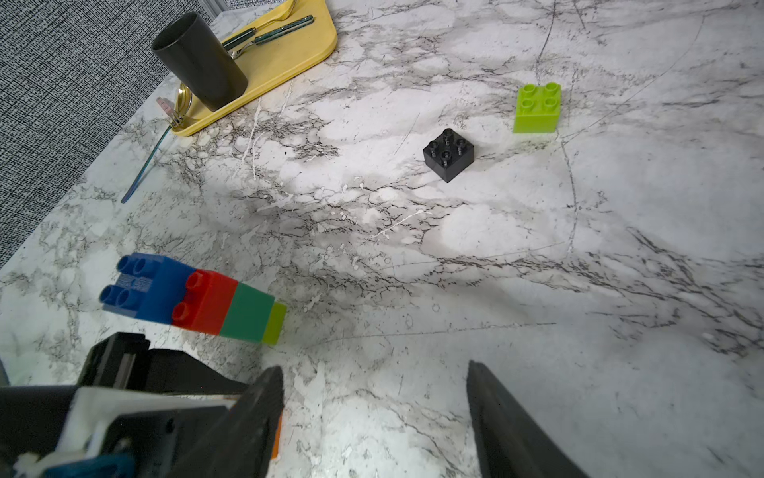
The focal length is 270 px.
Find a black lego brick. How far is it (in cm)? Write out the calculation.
Position in the image: (449, 153)
Edge pixels: (434, 139), (464, 169)
Apparent size = sqrt((464 - 434)**2 + (169 - 139)**2) = 42 px
Physical size ~ 3.5 cm
Depth = focal length * physical size / apparent size = 270 * 3.5 / 42 = 22.5 cm
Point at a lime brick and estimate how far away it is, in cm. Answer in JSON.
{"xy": [537, 113], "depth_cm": 22.1}
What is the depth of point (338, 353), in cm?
21.0
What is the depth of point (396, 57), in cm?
34.7
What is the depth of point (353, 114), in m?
0.33
